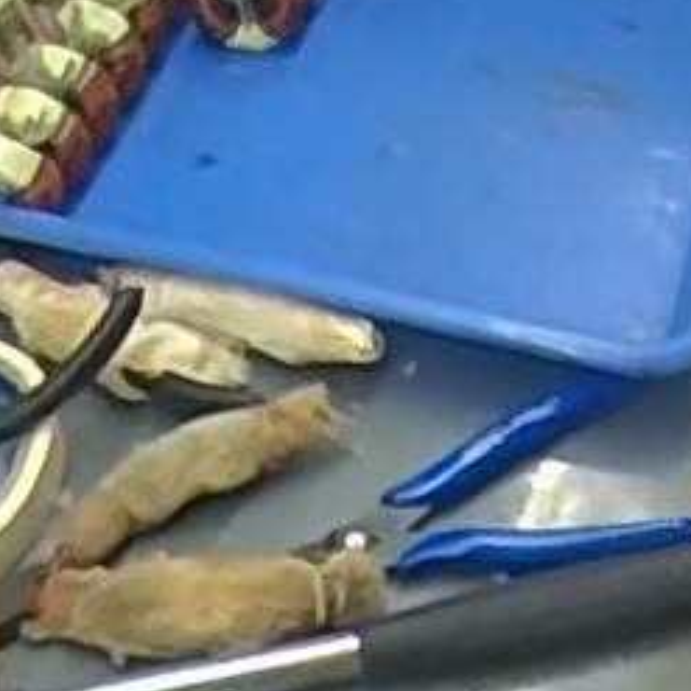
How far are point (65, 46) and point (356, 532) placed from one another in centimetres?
21.8

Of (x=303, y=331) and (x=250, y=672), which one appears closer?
(x=250, y=672)

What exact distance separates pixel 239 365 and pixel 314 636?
115 millimetres

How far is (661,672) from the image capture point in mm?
485

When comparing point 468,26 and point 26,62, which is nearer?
point 26,62

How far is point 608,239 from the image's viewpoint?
596 mm

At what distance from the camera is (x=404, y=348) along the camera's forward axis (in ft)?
1.832

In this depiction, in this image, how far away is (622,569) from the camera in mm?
493

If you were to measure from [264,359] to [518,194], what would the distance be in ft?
0.376

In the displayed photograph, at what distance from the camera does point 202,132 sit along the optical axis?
2.091 feet

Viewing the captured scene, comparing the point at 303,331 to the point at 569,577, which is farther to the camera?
the point at 303,331

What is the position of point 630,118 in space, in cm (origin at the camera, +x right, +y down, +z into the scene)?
(10.7, -8.5, 63.3)

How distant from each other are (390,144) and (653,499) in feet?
0.597

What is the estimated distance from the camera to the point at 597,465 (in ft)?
1.844

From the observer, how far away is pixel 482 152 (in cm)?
61.9

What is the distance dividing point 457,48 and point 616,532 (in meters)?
0.239

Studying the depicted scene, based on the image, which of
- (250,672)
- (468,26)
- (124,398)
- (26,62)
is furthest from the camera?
(468,26)

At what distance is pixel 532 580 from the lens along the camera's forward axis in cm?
49.5

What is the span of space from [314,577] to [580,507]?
0.304 feet

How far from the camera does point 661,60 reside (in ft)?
2.172

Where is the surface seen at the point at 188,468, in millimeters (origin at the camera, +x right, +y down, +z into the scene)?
(-46, 37, 516)

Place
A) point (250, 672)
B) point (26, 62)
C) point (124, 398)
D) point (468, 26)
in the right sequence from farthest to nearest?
1. point (468, 26)
2. point (26, 62)
3. point (124, 398)
4. point (250, 672)

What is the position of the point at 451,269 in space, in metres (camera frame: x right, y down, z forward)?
(0.036, -0.025, 0.573)
